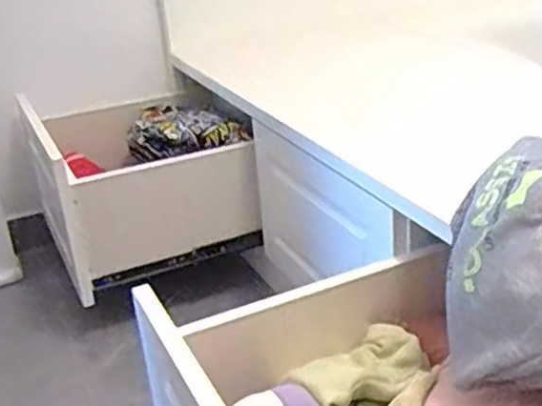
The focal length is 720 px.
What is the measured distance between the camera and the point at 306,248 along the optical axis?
1.479 m

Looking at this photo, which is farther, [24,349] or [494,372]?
[24,349]

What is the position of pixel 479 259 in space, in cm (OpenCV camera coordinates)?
(21.2, 5.8, 72.8)

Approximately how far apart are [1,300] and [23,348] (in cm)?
17.3

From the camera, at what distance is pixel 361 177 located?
5.018 feet

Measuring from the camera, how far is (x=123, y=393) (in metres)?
1.205

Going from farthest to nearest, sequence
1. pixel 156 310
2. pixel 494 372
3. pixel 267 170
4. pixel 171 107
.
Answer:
1. pixel 171 107
2. pixel 267 170
3. pixel 156 310
4. pixel 494 372

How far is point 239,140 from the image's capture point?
4.644 ft

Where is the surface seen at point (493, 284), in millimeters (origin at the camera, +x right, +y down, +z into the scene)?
(220, 80, 704)

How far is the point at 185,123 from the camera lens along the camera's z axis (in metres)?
1.444

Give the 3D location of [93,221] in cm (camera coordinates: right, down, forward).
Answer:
(-32.1, 3.4, 132.3)

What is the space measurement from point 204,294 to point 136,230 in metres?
0.190

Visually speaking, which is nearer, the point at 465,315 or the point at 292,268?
the point at 465,315

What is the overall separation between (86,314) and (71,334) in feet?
0.156

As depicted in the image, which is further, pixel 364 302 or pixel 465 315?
pixel 364 302

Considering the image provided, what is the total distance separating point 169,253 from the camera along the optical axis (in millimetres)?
1388

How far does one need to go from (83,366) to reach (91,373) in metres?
0.027

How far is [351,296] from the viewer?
947 mm

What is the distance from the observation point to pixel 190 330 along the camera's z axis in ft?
2.785

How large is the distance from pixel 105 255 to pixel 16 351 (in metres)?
0.257

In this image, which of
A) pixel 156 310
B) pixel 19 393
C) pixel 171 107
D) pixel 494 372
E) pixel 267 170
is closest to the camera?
pixel 494 372

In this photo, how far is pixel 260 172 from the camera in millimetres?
1420

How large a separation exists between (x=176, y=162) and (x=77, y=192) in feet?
0.631
